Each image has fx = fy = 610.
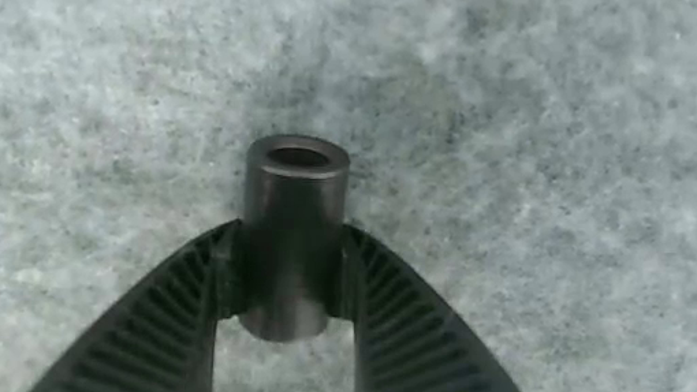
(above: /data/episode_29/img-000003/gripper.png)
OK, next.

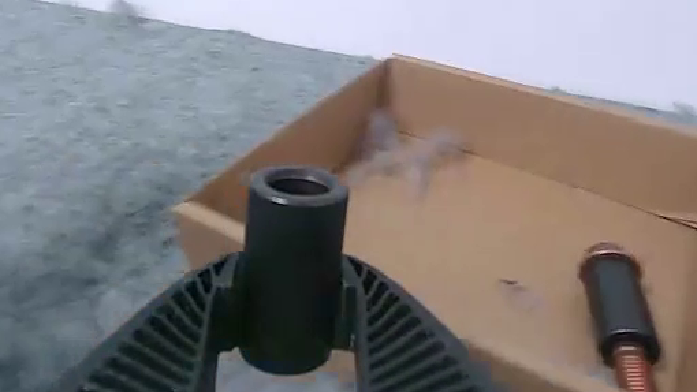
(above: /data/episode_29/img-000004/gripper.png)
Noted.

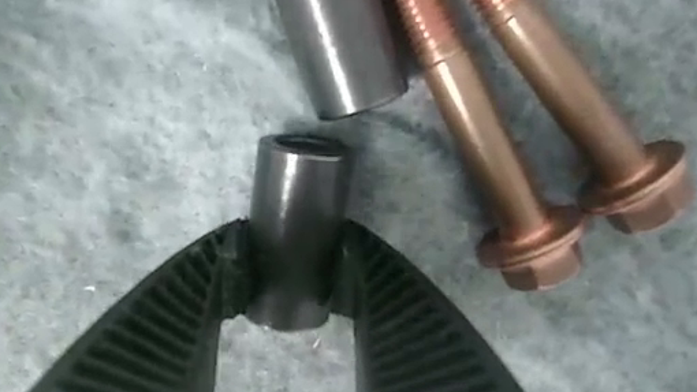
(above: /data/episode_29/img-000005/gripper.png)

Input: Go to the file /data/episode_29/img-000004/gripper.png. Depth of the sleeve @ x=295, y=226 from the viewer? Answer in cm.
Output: 10.8 centimeters.
